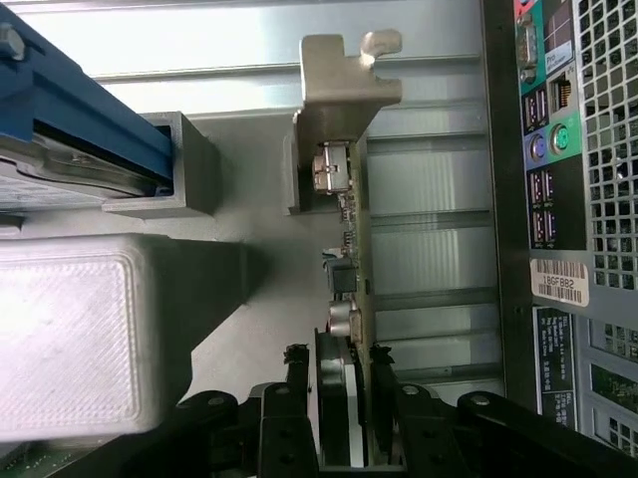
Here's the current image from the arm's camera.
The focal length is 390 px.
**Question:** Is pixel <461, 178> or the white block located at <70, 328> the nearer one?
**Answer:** Closer: the white block located at <70, 328>

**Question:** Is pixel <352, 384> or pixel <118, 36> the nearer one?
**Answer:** Closer: pixel <352, 384>

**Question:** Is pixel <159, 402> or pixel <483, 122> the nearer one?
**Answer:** Closer: pixel <159, 402>

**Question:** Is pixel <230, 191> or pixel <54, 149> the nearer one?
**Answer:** Closer: pixel <54, 149>

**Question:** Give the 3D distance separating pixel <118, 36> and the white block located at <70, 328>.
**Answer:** It comes to 7.8 inches.

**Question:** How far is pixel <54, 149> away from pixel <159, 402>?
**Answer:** About 2.8 inches, straight-line.

